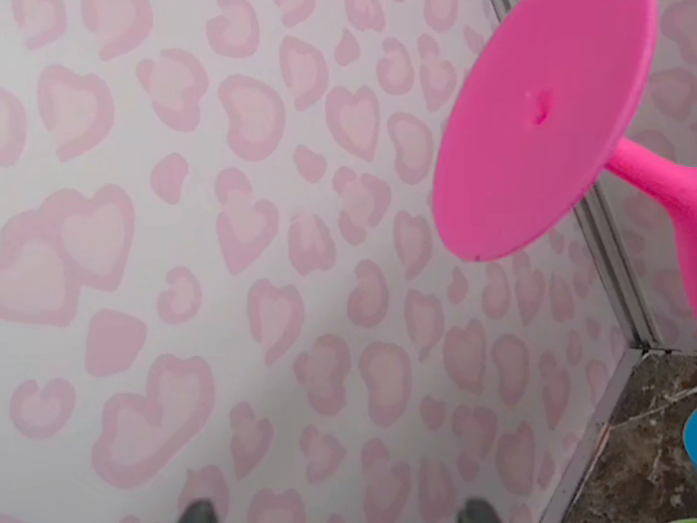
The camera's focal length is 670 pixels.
Of point (46, 257) and point (520, 46), nearest the camera position is point (520, 46).
The estimated distance from point (30, 237) to point (188, 94) is 16.2 centimetres.
The distance between the lens and point (188, 94) is 53.3 centimetres.
The depth of point (151, 181) is 50.9 centimetres.
The actual distance between point (398, 300) and point (151, 181) is close to 27.4 centimetres.
In camera coordinates, point (153, 98) has a depth of 51.3 centimetres.
Point (398, 300) is at a depth of 67.3 centimetres.
Point (30, 237) appears at a camera distance of 45.0 centimetres.
